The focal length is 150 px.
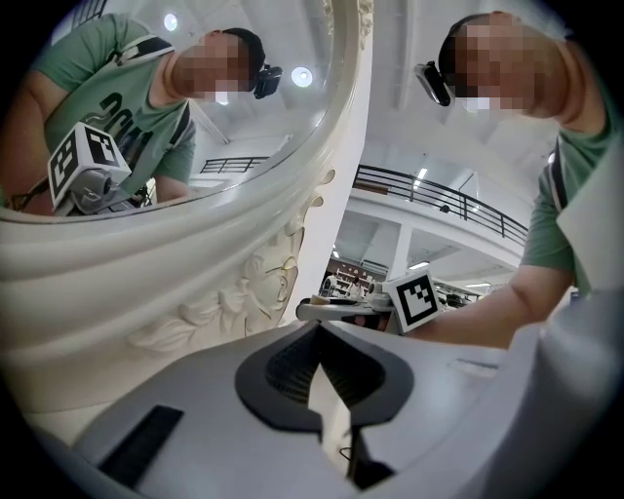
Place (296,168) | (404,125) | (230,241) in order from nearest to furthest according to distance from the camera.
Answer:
(230,241), (296,168), (404,125)

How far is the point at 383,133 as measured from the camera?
355.7 centimetres

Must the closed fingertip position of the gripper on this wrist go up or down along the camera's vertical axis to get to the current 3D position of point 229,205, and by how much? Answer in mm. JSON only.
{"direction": "up", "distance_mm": 85}

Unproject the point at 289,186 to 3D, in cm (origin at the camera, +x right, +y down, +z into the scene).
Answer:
(-2.5, -6.3, 14.2)

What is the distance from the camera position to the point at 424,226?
7.944 ft

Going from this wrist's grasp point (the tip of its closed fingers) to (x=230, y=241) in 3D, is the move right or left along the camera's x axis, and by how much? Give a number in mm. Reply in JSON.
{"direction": "left", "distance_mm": 68}

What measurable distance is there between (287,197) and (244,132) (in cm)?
573.5

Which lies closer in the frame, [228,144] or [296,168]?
[296,168]

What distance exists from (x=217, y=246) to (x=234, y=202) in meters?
0.04

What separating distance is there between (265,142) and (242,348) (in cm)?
501.7

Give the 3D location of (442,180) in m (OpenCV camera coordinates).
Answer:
(4.154, -2.194, 3.619)

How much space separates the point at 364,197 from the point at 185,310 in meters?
3.15

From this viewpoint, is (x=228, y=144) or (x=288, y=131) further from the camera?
(x=228, y=144)

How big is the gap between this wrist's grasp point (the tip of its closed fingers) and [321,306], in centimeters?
7.8

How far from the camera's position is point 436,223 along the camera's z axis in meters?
2.38

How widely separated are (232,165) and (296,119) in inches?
94.74

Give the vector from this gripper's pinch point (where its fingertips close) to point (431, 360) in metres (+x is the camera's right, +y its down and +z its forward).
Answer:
(0.046, -0.002, -0.063)

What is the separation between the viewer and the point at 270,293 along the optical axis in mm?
167

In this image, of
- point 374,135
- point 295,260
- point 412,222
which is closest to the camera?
point 295,260

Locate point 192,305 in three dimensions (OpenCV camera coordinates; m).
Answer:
(-0.087, 0.041, 0.084)

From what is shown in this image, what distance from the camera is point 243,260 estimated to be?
12.7cm

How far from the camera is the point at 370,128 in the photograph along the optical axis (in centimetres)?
360.4

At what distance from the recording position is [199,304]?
0.09 meters

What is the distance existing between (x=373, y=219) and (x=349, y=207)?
0.57 m

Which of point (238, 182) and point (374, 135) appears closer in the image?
point (238, 182)

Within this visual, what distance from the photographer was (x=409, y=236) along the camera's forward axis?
2.43 m

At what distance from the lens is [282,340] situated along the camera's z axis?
7.7cm
